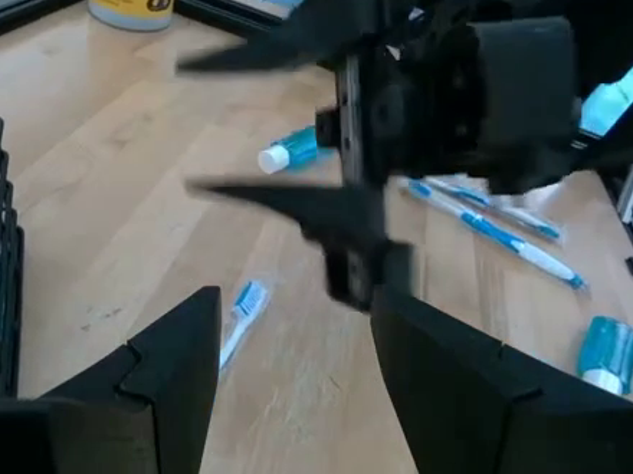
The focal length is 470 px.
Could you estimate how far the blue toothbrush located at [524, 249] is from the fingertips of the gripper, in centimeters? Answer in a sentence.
The distance separating the blue toothbrush located at [524, 249] from the fingertips is 40.5 cm.
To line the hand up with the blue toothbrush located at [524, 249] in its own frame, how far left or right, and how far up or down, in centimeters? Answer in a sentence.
Aligning the claw with the blue toothbrush located at [524, 249] in the tool frame takes 24.4 cm right and 11.8 cm down.
